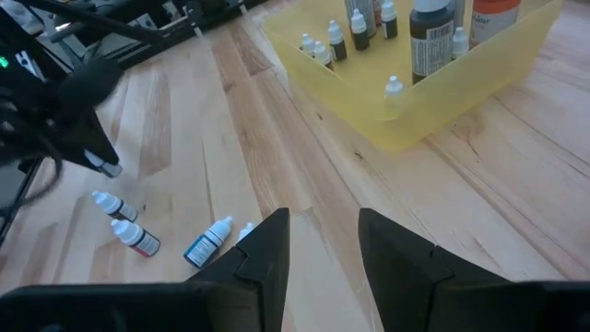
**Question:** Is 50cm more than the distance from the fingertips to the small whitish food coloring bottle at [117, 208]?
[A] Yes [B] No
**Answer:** [A] Yes

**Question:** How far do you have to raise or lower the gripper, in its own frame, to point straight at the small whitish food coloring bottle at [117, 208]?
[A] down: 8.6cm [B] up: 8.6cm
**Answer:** [A] down: 8.6cm

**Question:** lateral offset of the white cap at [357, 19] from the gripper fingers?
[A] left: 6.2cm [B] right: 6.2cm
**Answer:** [B] right: 6.2cm

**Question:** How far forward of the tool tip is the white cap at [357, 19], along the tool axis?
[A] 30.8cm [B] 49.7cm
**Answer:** [A] 30.8cm

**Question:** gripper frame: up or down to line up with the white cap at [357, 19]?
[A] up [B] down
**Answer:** [A] up

